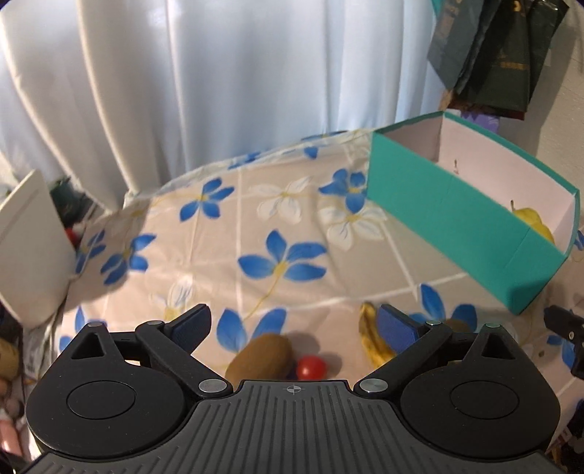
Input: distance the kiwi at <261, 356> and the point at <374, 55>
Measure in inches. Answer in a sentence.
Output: Measured in 3D, the distance from the kiwi at <261, 356> to the point at <374, 55> is 23.1in.
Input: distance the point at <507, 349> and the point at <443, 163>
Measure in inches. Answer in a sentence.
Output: Measured in 3D, the distance from the point at <507, 349> to the point at <443, 163> is 19.1in.
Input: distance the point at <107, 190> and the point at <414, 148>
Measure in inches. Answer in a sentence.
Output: Measured in 3D, the distance from the point at <107, 190> to the point at <414, 148> is 23.3in.
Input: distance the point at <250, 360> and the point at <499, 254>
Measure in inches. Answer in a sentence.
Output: Measured in 3D, the distance from the point at <250, 360> to the point at <499, 254> is 10.9in.
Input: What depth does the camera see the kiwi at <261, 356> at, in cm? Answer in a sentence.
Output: Relative to the camera, the kiwi at <261, 356> sits at a depth of 21.8cm.
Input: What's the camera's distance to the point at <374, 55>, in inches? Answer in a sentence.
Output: The camera is separated from the point at <374, 55> by 18.2in.
